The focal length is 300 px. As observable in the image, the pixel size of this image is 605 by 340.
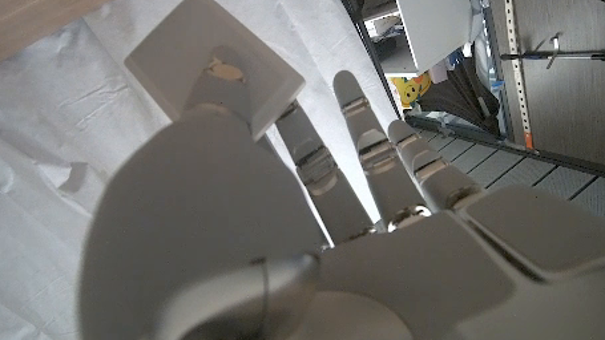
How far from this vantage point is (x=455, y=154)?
256.4 centimetres

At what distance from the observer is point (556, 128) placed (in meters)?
1.842

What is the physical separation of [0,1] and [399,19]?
1.892 metres

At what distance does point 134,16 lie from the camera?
65.6 cm

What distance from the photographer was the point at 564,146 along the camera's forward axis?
1862 mm

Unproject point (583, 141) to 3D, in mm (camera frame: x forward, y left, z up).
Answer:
(1747, -1697, 160)

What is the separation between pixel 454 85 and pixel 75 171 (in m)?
2.460

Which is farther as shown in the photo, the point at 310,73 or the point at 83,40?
the point at 310,73

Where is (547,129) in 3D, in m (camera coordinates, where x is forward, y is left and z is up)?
(1.897, -1.604, 0.245)

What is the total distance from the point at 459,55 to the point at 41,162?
2.226 m

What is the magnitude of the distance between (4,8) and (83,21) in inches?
8.19

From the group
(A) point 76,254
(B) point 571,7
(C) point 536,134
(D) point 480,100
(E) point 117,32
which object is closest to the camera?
(E) point 117,32

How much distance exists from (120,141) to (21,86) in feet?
0.663

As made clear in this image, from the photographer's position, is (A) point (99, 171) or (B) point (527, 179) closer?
(A) point (99, 171)

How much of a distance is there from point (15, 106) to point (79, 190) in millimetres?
200

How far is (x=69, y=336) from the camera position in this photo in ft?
2.636

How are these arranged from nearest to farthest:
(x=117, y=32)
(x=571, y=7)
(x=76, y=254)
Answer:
(x=117, y=32), (x=76, y=254), (x=571, y=7)

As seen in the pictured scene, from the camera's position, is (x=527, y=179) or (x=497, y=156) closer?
(x=527, y=179)

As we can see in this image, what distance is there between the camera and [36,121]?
0.659m

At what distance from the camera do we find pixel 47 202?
70.5 centimetres

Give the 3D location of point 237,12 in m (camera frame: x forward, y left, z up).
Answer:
(0.722, 0.158, 0.354)

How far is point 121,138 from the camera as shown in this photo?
2.375 ft

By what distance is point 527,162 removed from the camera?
209.7 centimetres
